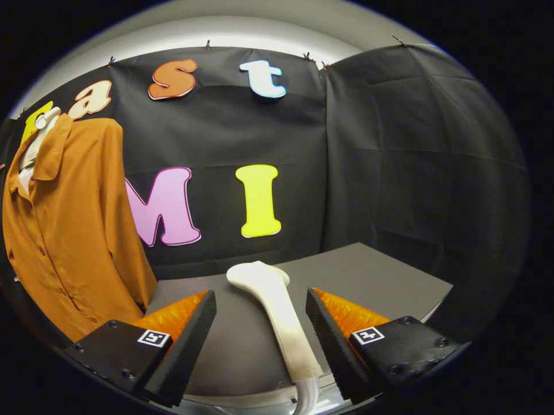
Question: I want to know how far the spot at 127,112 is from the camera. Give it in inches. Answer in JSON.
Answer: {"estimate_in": 18.5}

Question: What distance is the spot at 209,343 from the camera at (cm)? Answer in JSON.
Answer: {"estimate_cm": 17.7}

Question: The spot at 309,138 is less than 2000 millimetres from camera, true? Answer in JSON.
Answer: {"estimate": true}

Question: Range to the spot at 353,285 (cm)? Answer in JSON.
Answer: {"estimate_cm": 29.4}

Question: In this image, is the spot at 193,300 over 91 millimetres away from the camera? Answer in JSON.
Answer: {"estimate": true}

